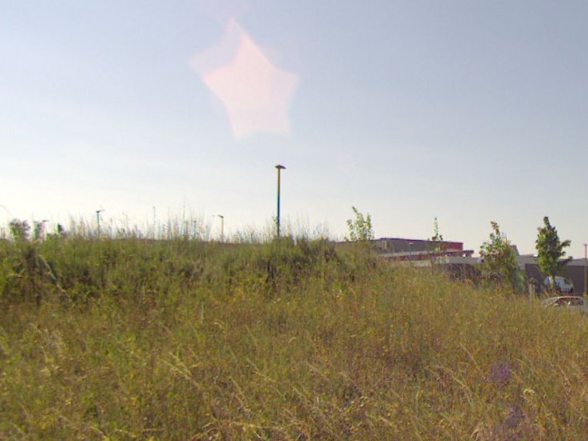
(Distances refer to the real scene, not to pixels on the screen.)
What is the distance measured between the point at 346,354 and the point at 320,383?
106 centimetres

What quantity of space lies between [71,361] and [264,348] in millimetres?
1570

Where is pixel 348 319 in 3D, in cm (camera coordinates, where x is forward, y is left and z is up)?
(833, -59, -102)

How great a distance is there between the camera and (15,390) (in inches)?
231

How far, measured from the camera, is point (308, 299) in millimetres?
8735

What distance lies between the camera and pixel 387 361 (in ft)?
24.0

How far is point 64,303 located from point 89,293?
1.75 feet

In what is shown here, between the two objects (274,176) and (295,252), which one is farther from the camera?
(274,176)

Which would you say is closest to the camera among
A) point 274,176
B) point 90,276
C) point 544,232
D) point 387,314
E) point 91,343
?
point 91,343

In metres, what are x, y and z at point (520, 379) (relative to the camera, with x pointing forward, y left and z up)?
(7.30, -2.19, -1.48)

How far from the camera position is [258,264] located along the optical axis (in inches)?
356

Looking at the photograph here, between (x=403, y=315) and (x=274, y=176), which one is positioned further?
(x=274, y=176)

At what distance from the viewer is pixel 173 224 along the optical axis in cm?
1449

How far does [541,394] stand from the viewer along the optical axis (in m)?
6.05

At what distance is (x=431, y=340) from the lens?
27.1 ft

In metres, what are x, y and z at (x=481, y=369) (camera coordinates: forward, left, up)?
(6.96, -1.71, -1.31)

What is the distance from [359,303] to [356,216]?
4242 centimetres

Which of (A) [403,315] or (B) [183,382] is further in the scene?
(A) [403,315]

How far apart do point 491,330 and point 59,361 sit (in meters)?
3.85

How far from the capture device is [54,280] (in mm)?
9128

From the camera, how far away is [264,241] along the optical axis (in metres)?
10.9

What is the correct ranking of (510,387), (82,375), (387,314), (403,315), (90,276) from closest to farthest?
(82,375)
(510,387)
(387,314)
(90,276)
(403,315)

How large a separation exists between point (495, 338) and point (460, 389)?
126 cm
